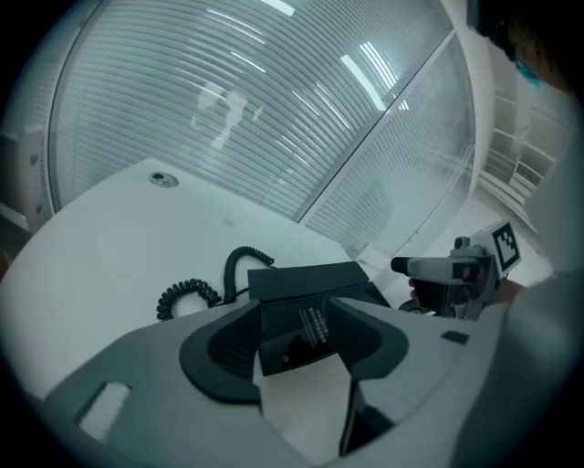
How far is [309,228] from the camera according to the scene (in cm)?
60.6

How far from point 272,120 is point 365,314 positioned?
1.465 ft

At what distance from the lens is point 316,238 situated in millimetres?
531

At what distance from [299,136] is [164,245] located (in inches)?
16.73

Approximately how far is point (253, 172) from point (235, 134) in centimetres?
11.9

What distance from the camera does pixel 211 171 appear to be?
0.348m

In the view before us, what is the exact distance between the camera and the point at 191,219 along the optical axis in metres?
0.202

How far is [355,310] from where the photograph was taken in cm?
6.5

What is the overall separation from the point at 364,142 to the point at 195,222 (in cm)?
55.1

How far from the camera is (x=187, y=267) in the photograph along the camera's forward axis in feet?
0.478

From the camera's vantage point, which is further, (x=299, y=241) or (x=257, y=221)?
(x=299, y=241)

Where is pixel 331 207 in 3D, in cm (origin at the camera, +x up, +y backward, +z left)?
(10.7, -56.9, -16.4)

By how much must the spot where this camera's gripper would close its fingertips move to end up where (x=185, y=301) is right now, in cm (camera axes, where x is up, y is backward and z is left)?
(-2.1, -0.9, 12.6)

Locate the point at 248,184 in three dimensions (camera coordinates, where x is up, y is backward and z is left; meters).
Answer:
(0.156, -0.412, 0.141)

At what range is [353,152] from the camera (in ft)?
1.381

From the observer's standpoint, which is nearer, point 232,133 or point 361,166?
point 232,133

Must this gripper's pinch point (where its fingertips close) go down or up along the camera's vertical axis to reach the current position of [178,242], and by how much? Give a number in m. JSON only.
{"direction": "up", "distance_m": 0.040}

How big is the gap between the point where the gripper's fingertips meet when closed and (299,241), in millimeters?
305

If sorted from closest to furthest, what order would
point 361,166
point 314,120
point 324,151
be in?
point 314,120
point 324,151
point 361,166

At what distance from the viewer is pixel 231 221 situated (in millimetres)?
272

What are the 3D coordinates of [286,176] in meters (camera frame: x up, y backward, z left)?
(0.187, -0.437, 0.021)

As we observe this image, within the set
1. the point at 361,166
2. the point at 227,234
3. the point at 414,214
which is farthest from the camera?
the point at 414,214

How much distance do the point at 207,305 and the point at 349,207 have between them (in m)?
0.621

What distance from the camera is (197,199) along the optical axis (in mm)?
249

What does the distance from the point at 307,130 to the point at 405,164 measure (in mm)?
544

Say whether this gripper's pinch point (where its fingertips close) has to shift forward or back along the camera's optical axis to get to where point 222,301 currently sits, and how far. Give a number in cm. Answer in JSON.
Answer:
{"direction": "forward", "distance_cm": 3.7}

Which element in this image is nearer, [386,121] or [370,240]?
[386,121]
